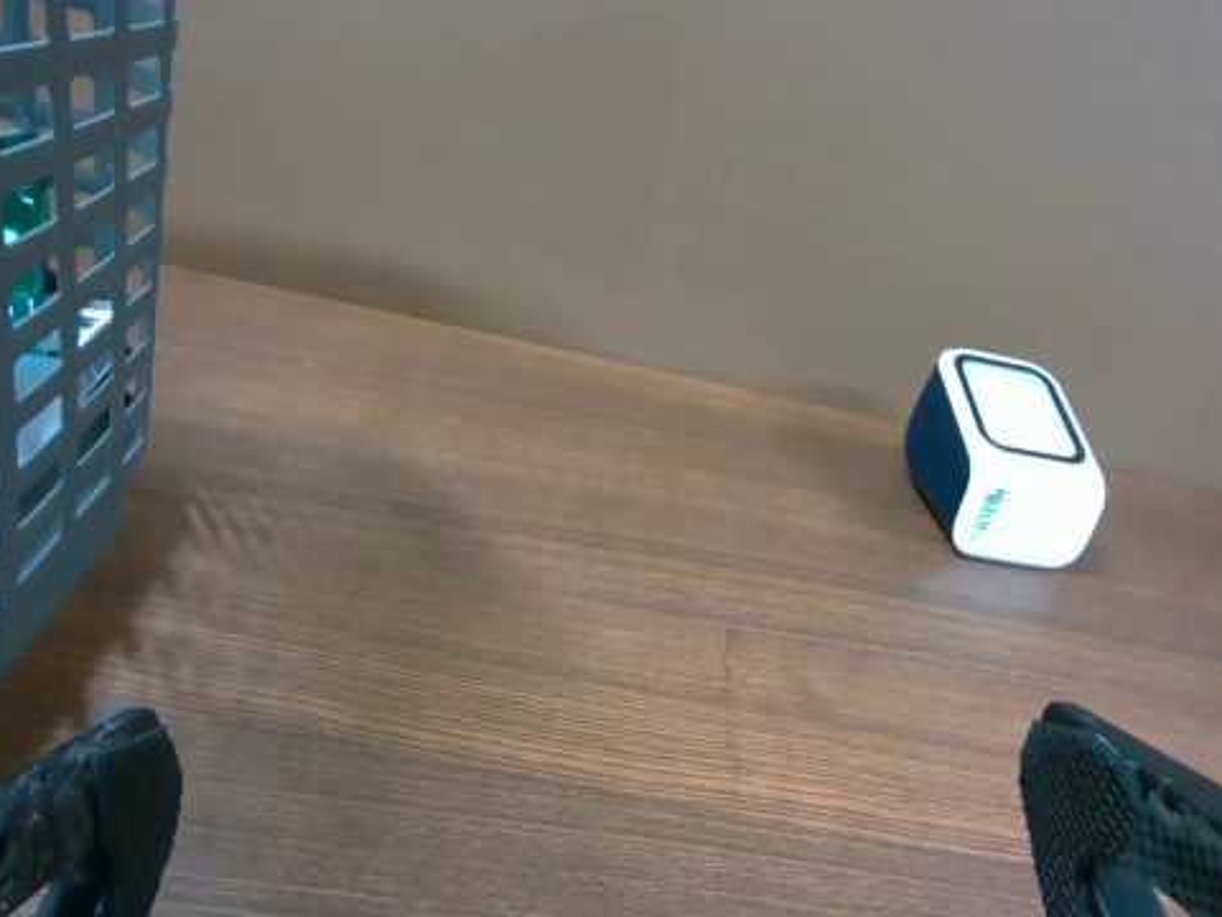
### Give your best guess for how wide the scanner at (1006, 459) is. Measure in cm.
12.1 cm

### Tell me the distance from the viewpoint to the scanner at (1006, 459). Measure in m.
0.475 m

